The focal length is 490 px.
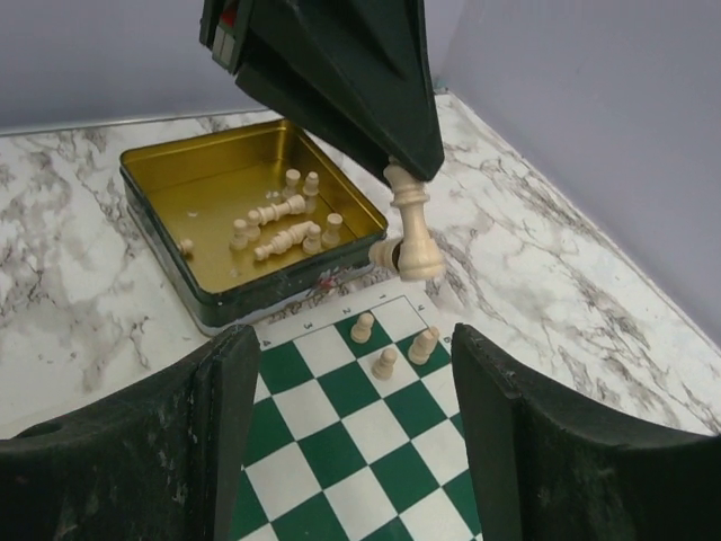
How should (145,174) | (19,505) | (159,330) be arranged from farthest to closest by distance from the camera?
(145,174) > (159,330) > (19,505)

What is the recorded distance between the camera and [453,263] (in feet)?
1.584

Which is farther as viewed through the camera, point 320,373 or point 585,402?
point 320,373

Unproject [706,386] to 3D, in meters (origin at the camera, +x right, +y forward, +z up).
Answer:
(0.325, 0.447, -0.108)

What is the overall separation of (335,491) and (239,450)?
0.214m

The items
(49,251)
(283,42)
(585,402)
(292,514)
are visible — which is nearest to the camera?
(585,402)

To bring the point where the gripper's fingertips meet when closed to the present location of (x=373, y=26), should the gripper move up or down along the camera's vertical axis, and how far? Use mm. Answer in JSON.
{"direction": "up", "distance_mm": 100}

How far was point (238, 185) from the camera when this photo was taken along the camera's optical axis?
48.2 centimetres

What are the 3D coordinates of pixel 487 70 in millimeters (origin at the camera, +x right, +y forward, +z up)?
(176, 675, 278)

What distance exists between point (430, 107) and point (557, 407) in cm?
12.5

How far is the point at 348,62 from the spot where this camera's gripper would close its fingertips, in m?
0.088

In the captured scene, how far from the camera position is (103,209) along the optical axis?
1.425 ft

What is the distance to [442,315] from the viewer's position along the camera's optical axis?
43.5 cm

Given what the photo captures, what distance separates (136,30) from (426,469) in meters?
0.501

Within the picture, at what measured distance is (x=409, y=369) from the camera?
391 millimetres

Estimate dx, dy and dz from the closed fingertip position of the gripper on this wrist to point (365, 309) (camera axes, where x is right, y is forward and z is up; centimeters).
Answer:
(0.7, 27.1, -1.4)

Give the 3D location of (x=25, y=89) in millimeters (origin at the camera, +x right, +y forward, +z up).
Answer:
(-337, 495, 182)

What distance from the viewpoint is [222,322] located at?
1.189 feet

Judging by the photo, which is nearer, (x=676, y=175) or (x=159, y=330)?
(x=159, y=330)

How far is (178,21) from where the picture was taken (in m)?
0.517

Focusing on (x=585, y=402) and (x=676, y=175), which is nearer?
(x=585, y=402)

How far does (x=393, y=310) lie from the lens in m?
0.426

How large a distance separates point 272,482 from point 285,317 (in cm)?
13.1

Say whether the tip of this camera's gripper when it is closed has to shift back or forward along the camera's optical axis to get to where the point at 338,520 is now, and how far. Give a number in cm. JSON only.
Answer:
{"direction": "forward", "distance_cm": 15.7}

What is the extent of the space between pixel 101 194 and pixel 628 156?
0.540 metres

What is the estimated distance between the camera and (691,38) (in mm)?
449

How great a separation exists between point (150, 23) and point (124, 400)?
20.86 inches
